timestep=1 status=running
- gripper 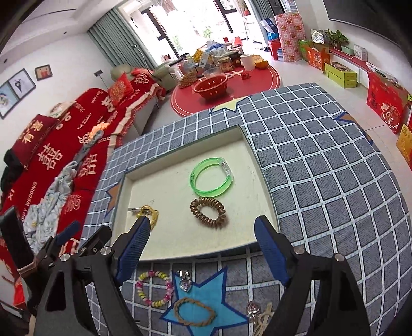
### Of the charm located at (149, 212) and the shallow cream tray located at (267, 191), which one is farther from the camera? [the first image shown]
the charm

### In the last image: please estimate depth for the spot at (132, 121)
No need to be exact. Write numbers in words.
one hundred thirty-seven centimetres

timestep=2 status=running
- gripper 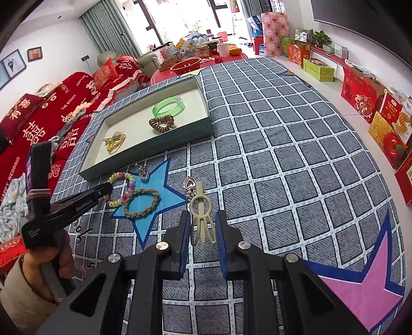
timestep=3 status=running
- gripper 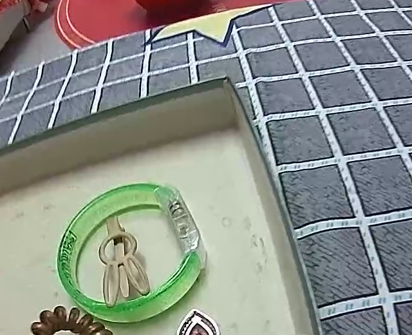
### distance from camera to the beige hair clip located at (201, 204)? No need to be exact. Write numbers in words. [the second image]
thirteen centimetres

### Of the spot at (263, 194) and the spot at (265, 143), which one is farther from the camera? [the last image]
the spot at (265, 143)

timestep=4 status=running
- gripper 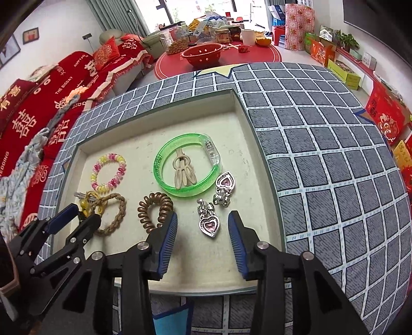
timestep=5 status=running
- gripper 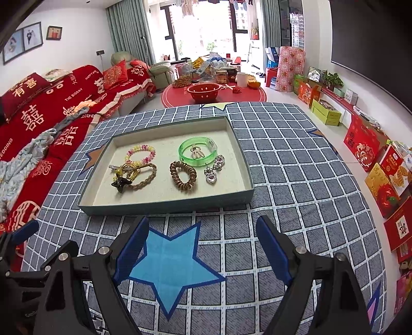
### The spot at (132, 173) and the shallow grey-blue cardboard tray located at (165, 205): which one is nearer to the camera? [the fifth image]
the shallow grey-blue cardboard tray located at (165, 205)

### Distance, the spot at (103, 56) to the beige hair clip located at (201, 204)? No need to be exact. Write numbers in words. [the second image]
three hundred four centimetres

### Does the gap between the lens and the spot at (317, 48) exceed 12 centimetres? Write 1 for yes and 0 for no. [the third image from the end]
1

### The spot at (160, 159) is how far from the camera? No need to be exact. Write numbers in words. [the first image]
thirty-four centimetres

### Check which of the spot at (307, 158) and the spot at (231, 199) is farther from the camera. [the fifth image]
the spot at (307, 158)

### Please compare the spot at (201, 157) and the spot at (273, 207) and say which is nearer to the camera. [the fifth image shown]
the spot at (273, 207)

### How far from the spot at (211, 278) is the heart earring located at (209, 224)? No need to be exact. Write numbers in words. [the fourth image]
five centimetres

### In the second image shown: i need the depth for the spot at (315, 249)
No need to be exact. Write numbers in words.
twelve centimetres

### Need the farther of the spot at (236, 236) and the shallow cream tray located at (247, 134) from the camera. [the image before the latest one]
the shallow cream tray located at (247, 134)

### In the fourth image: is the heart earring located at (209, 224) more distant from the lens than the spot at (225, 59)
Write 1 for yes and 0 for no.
0

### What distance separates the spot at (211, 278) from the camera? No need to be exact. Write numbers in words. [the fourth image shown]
twelve centimetres

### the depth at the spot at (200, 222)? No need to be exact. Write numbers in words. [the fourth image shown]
fourteen centimetres

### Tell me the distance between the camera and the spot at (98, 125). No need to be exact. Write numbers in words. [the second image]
forty-seven centimetres

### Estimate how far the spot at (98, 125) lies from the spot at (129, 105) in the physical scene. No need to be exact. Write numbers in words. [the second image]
twenty centimetres

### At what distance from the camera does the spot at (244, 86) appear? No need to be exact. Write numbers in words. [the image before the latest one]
twenty-three centimetres

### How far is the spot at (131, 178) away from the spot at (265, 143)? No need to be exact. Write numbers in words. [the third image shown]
eight centimetres

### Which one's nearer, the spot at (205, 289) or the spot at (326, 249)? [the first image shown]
the spot at (326, 249)

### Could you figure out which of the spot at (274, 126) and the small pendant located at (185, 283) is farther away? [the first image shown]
the spot at (274, 126)

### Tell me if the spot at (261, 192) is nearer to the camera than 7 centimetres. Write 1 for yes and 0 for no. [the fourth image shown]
0

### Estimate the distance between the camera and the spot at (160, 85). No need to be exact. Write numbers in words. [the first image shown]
two hundred eleven centimetres

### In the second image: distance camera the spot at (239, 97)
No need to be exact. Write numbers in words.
twenty-nine centimetres

